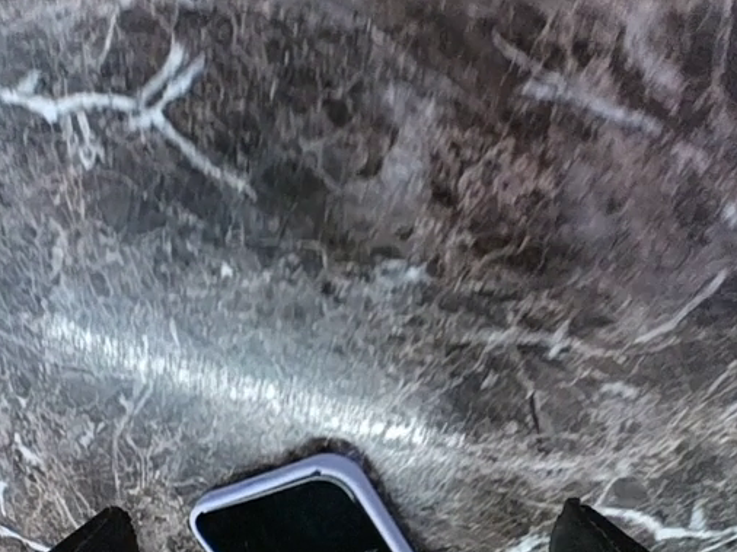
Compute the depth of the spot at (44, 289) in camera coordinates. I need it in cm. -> Roughly 16.7 centimeters.
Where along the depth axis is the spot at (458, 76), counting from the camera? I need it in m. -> 0.139 meters from the camera.
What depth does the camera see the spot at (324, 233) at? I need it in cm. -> The camera is 15.3 centimeters from the spot at (324, 233).
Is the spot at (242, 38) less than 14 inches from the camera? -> Yes.
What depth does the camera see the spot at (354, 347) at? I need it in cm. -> 16.1 centimeters.
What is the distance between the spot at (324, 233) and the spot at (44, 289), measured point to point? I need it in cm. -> approx 11.6 centimeters
